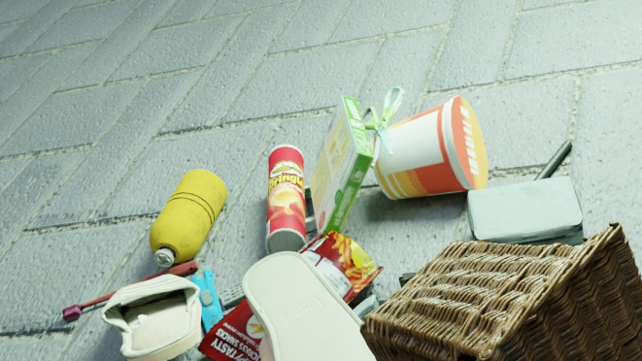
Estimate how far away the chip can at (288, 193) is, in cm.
119.1
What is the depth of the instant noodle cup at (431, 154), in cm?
116.6
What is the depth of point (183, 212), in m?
1.20
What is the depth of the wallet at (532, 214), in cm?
105.2
